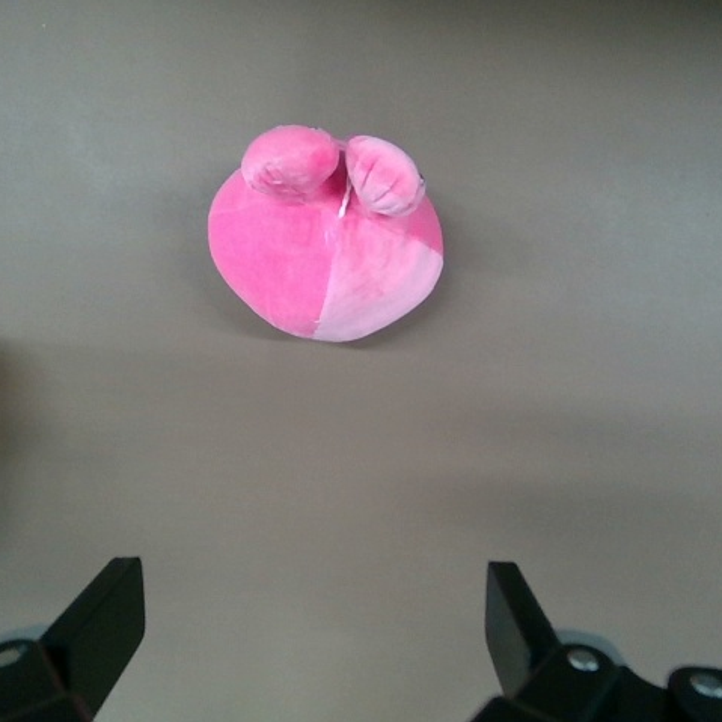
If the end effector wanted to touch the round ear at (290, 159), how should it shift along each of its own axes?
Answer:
left 2.7 centimetres, up 15.6 centimetres and forward 18.9 centimetres
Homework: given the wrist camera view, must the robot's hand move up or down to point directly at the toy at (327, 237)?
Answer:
up
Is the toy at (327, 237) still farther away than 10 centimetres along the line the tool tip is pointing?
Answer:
yes
